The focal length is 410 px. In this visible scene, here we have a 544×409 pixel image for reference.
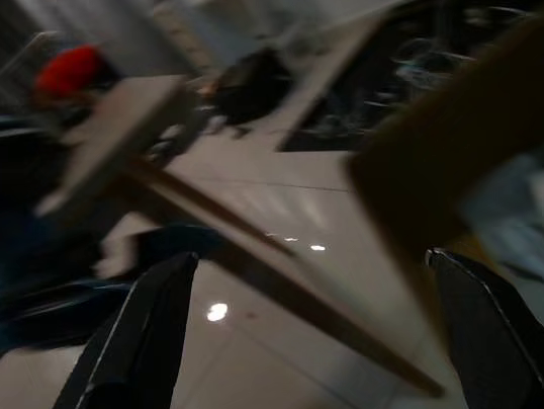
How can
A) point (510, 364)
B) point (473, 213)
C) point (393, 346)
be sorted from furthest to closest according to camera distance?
point (393, 346), point (473, 213), point (510, 364)

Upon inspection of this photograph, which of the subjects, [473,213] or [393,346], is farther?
[393,346]

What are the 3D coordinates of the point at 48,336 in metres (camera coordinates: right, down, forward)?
(-0.119, 0.070, 0.220)

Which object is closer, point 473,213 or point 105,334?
point 105,334

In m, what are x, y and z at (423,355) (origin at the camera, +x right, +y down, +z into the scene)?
(0.304, 0.303, 0.809)

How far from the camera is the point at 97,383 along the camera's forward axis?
64 mm

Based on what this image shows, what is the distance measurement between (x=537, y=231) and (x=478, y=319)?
1.148 ft

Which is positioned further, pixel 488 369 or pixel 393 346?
pixel 393 346

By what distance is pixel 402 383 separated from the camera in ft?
2.615

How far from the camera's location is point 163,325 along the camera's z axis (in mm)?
82

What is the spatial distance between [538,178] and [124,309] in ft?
1.319

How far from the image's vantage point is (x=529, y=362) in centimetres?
6.6

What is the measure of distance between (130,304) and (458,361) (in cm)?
7.3

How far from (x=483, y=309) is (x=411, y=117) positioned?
32.7 centimetres

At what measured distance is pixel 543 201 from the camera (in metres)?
0.346

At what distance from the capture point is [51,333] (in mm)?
220

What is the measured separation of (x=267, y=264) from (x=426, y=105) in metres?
0.338

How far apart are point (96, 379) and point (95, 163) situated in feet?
1.310

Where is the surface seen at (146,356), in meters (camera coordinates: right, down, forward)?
(-0.022, 0.027, 0.072)

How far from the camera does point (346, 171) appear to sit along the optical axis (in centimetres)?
39.4

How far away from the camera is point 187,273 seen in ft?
0.331

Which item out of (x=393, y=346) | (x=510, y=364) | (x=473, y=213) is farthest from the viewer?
(x=393, y=346)

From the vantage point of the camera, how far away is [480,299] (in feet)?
0.271
